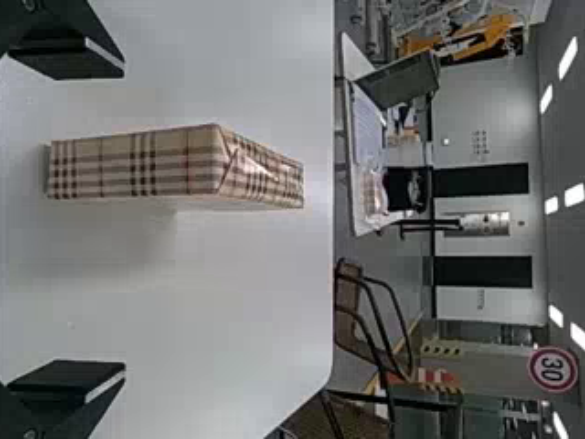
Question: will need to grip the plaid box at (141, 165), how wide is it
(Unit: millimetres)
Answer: 30mm

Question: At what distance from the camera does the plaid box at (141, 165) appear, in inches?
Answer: Close to 7.2in.

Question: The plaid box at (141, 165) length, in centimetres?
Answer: Roughly 13.9cm at its longest.

